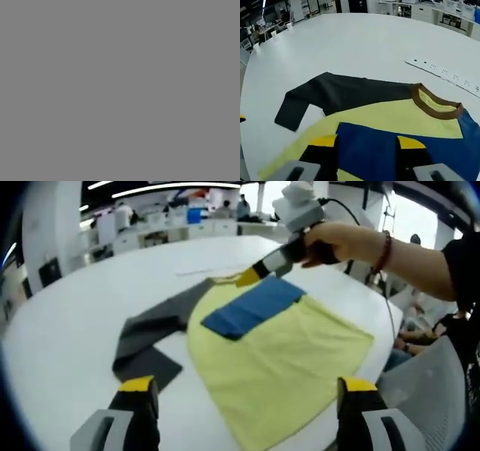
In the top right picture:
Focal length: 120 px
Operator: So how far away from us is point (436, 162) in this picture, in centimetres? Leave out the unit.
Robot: 14.3
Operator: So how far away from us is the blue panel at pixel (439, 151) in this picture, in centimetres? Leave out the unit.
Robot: 15.4
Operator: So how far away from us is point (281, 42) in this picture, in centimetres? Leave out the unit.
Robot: 75.3
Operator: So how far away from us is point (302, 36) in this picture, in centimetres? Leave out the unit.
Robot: 71.6
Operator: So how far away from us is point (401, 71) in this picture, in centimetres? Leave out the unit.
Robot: 32.0
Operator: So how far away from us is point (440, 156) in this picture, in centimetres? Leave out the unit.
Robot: 14.8
